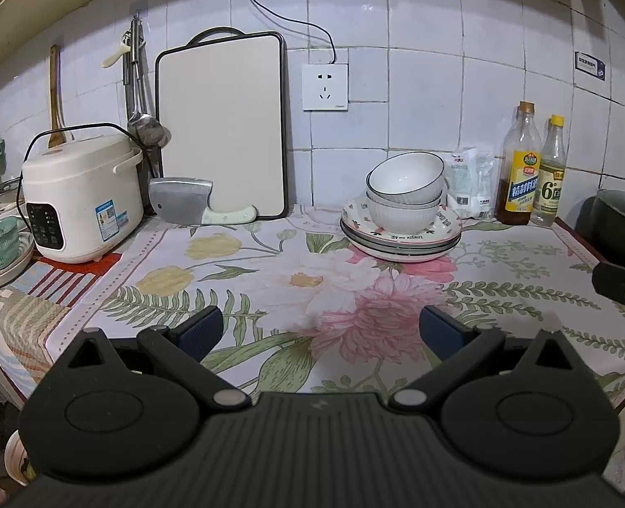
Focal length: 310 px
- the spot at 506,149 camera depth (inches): 21
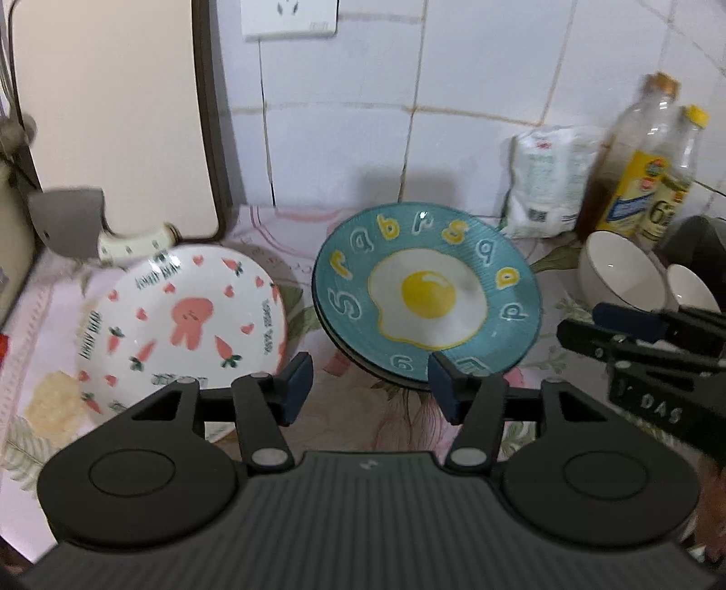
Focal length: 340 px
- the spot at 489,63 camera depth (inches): 11
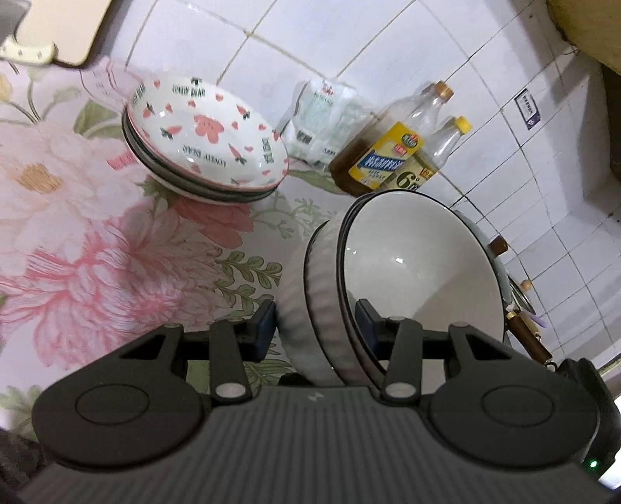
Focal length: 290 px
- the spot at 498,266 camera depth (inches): 21
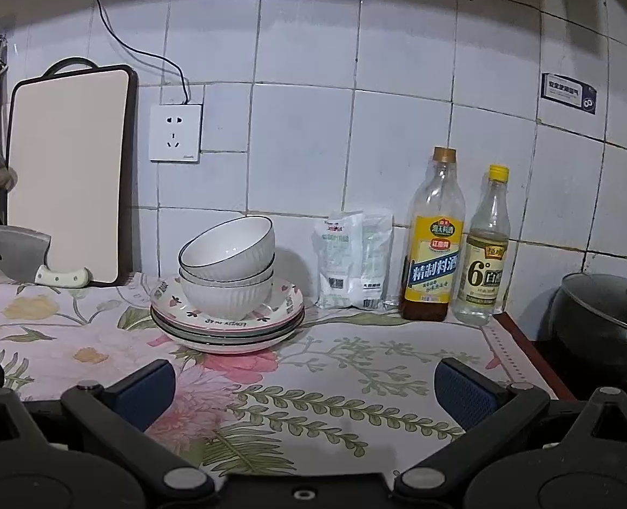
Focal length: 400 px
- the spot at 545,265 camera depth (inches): 25
